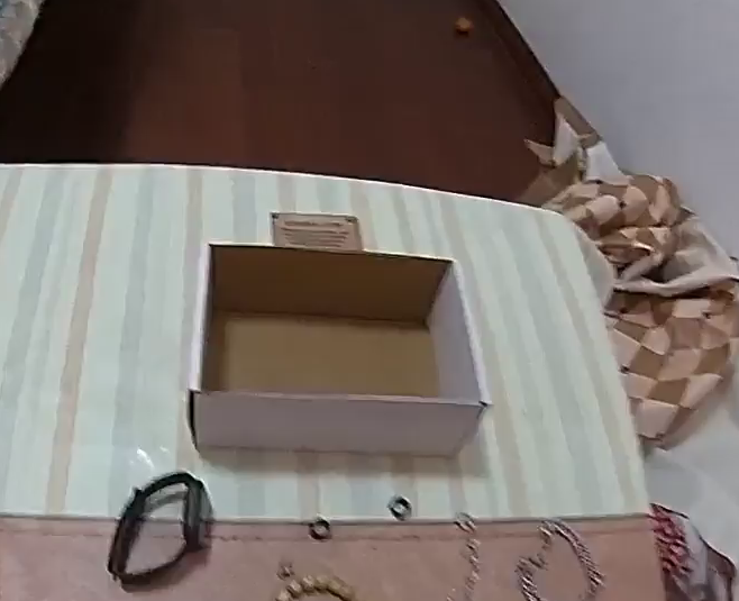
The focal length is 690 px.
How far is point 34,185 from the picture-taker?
0.57 metres

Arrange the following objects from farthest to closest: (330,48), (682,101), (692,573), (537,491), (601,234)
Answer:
(330,48) > (682,101) > (601,234) > (692,573) > (537,491)

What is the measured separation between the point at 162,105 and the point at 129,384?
1.11 m

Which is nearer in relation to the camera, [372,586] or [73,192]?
[372,586]

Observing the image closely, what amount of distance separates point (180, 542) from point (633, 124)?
124.3 cm

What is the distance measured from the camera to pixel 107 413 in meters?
0.44

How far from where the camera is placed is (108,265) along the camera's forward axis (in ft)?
1.71

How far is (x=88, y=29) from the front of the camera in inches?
63.17

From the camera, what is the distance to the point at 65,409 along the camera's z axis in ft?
1.42

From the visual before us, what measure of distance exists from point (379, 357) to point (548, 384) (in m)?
0.14

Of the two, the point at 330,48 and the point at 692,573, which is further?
the point at 330,48

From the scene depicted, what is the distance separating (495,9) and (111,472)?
1.89m

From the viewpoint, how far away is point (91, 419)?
431mm

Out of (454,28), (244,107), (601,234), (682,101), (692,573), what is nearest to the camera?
(692,573)

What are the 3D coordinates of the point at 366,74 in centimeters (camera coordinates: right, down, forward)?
(1.3, -55.1, 162.9)

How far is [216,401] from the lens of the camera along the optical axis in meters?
0.39

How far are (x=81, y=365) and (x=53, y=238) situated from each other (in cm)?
13.6

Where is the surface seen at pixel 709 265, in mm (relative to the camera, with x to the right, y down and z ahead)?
(511, -72, 946)

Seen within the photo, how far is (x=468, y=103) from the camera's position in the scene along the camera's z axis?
1637mm

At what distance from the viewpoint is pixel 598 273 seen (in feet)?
2.41

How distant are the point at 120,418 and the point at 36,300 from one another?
0.424 ft

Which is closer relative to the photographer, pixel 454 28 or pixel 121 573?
pixel 121 573

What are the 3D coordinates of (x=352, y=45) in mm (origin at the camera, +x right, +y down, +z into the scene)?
(-18, -665, 1719)
